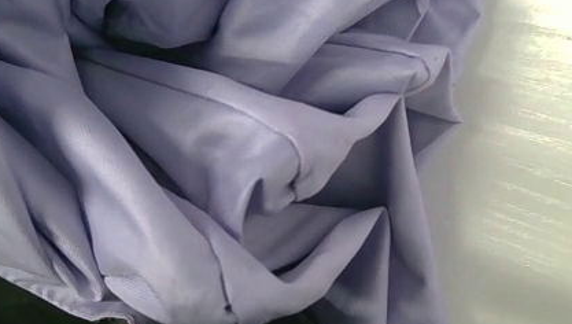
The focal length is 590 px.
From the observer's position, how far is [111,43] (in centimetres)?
12.5

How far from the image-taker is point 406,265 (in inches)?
5.18

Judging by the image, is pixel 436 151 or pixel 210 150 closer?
pixel 210 150

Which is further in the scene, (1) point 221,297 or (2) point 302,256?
(2) point 302,256

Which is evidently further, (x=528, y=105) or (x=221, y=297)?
(x=528, y=105)

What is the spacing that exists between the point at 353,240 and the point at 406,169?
19mm

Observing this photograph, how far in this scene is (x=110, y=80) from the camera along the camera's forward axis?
11.8 cm

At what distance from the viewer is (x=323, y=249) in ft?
0.39

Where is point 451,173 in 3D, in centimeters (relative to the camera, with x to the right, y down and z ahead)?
(3.5, 0.3, 12.8)

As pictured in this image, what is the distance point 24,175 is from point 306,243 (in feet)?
0.18

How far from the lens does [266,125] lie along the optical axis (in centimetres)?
10.5

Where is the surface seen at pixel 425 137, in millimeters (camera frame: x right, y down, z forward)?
(30, -5, 130)

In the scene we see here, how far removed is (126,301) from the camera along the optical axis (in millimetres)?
98

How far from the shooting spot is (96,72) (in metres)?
0.12

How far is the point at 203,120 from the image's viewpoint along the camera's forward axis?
109mm

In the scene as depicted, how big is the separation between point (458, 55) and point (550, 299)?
0.05m

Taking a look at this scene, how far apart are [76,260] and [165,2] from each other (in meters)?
0.05

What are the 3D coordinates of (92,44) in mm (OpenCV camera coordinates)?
(-41, -25, 125)

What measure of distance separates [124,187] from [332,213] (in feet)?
0.15

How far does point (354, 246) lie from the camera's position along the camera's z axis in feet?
0.40

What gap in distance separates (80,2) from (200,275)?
2.49 inches
